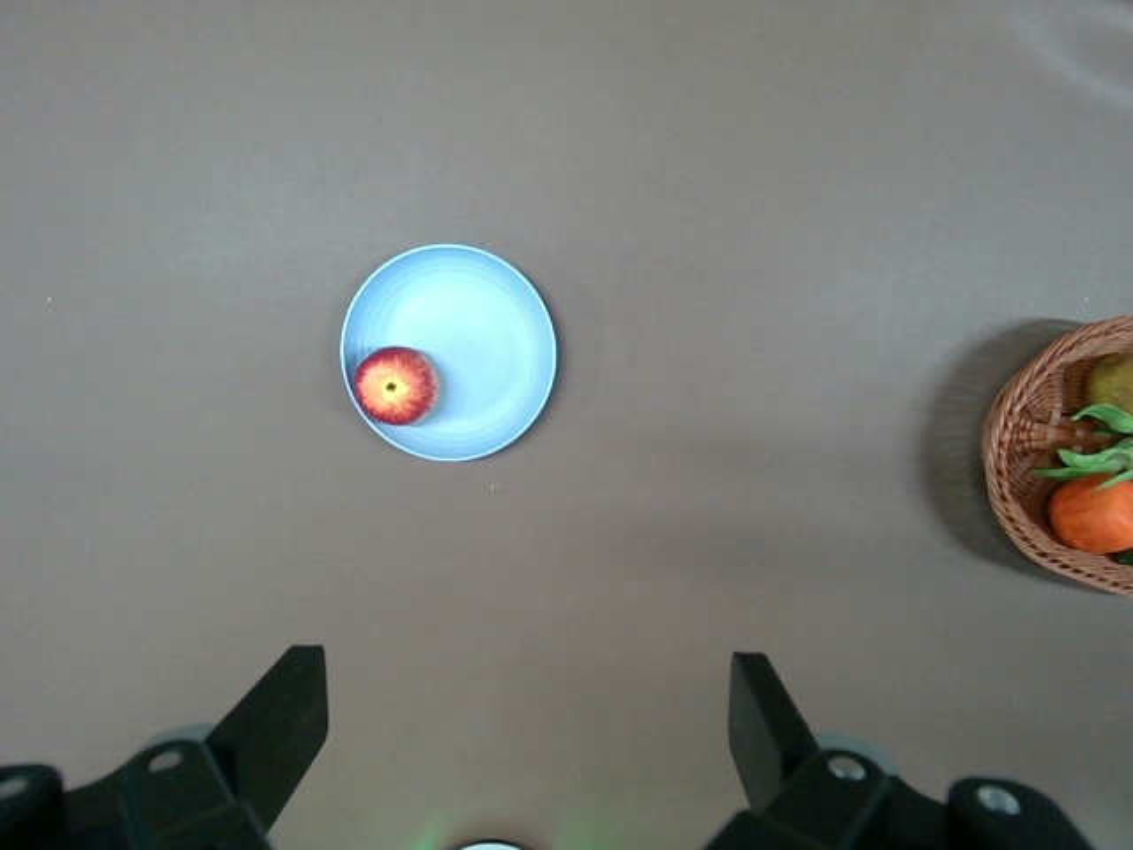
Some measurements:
With the gripper opened to 4.7 in, will the blue plate fit between the fingers? Nope
Estimate how far from the lens the blue plate is. Give it in inches. 25.2 in
Let me know whether the apple at [395, 379] exceeds 1.3 in in width. Yep
How far is the apple at [395, 379] from me, looking through this camera (inches)? 23.4 in
